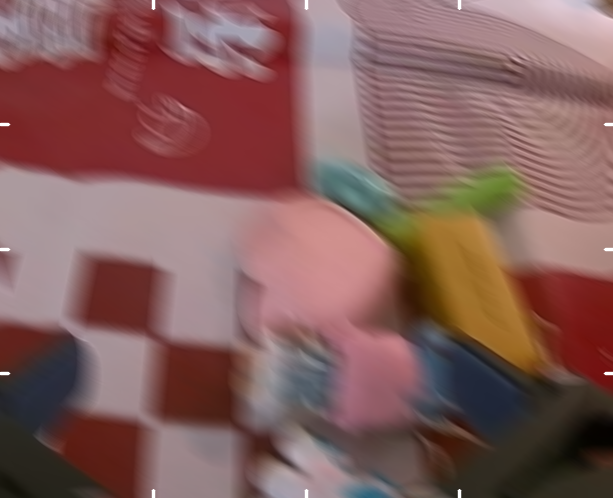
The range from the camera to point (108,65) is 0.29 meters.
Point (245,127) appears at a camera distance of 0.28 meters.
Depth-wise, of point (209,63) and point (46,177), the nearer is point (46,177).
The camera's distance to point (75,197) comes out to 0.24 meters.
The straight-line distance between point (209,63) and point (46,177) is 0.12 meters.
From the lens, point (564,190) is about 0.30 meters away.
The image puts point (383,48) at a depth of 0.33 meters.
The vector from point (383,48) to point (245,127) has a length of 0.11 meters.
